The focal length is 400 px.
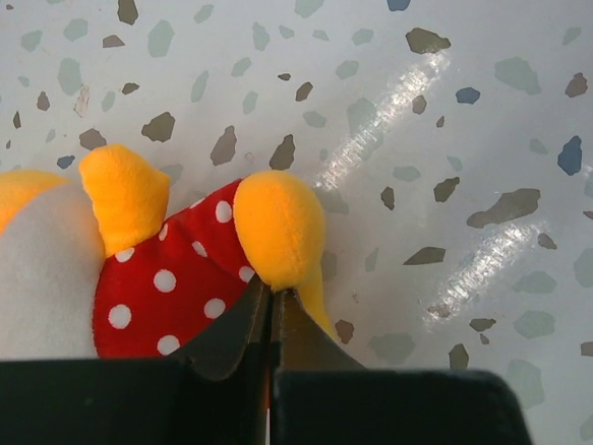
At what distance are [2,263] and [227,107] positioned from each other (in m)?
0.116

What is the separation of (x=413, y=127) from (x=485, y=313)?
0.088m

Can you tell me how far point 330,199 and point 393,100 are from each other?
0.176 feet

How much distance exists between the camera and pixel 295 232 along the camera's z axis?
4.96 inches

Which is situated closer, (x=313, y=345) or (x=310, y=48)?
(x=313, y=345)

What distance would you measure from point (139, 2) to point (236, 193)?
0.141 metres

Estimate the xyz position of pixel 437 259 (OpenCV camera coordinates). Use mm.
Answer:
(63, 16, 176)

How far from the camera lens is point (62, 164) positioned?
220 millimetres

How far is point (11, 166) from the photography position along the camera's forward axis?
228mm

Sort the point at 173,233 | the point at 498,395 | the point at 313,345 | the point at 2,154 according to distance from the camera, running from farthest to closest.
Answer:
the point at 2,154 → the point at 173,233 → the point at 313,345 → the point at 498,395

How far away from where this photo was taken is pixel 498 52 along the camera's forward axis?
16.9 cm

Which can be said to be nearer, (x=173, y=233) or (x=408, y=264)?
(x=173, y=233)

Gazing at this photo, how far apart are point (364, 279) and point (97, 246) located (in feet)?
0.371

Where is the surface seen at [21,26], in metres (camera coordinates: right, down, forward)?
(-0.158, -0.113, 0.225)

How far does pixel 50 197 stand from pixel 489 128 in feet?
0.589

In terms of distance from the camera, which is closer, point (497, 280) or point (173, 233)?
point (173, 233)

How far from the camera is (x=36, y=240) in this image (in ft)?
0.449

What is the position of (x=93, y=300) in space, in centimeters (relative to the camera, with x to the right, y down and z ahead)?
(-7.3, 2.8, 14.1)

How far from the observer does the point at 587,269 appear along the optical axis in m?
0.162

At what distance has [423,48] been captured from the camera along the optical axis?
0.176 meters

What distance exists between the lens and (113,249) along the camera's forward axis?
0.486 ft

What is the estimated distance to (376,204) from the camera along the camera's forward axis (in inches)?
7.14

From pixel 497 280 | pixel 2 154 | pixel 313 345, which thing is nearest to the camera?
pixel 313 345
